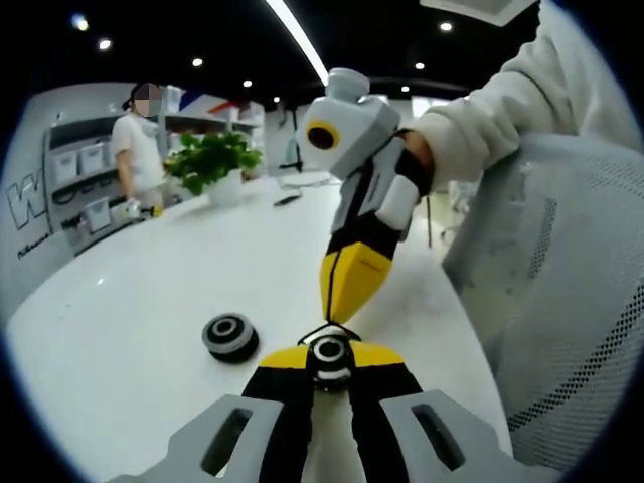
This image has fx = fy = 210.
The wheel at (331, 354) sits 0.122 m from the camera.
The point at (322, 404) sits 0.105 m from the camera.
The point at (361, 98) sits 0.139 m from the camera.
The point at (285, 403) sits 0.058 m from the camera.
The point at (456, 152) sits 0.171 m from the camera.
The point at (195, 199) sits 1.109 m from the camera.
